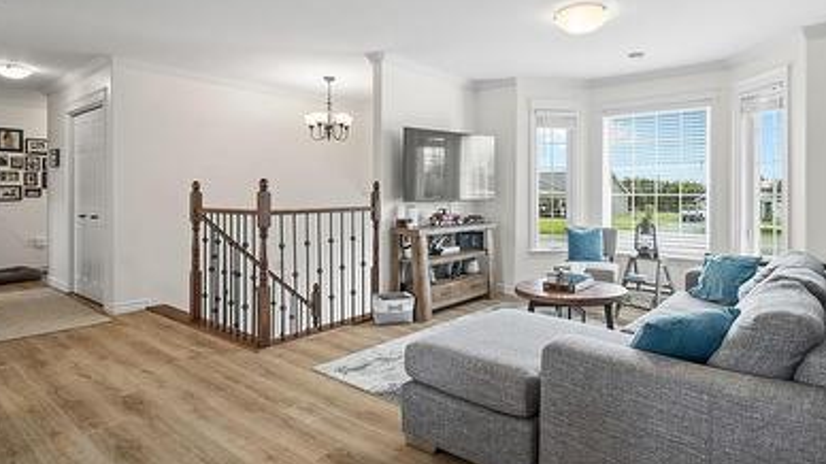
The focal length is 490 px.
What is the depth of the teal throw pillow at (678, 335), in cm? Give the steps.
Edge pixels: (631, 342), (727, 333)
True size ~ 34.7 cm
Size in the image = sqrt((727 - 631)**2 + (342 - 333)**2) = 96 px
Distance from the camera = focal length * true size / size in the image = 490 * 34.7 / 96 = 177.1 cm
